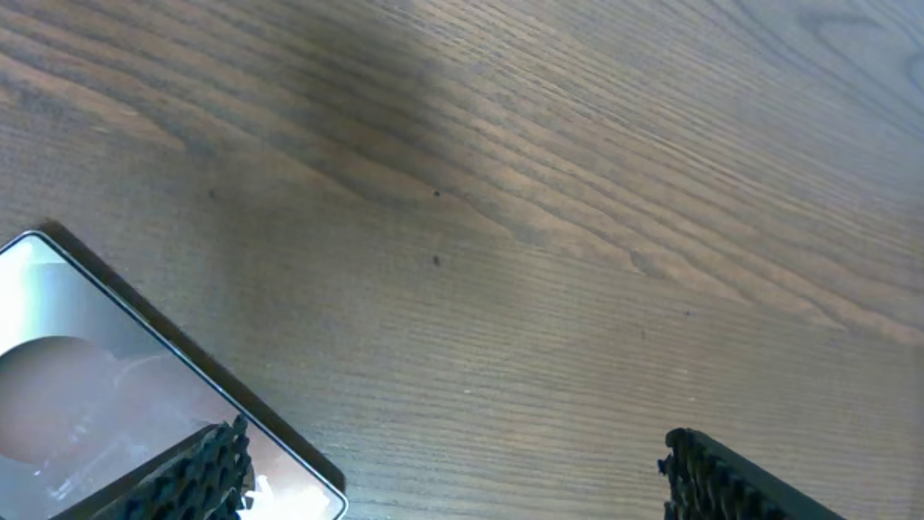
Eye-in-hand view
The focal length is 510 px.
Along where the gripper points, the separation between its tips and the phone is 7.7 cm.
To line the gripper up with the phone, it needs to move 14.0 cm left.
